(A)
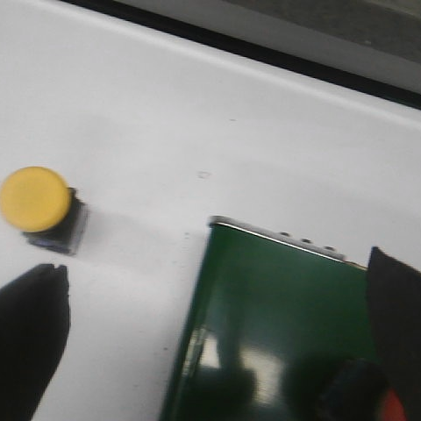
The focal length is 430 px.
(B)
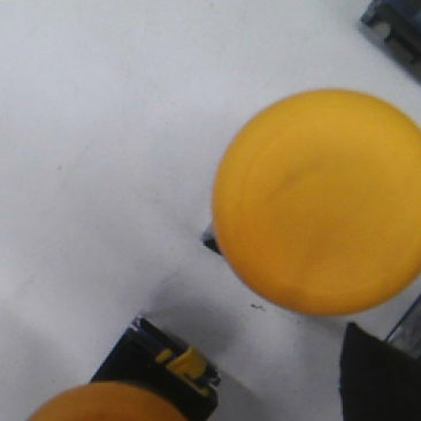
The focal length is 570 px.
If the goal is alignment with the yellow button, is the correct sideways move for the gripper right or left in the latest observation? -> Right.
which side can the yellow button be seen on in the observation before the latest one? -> Left.
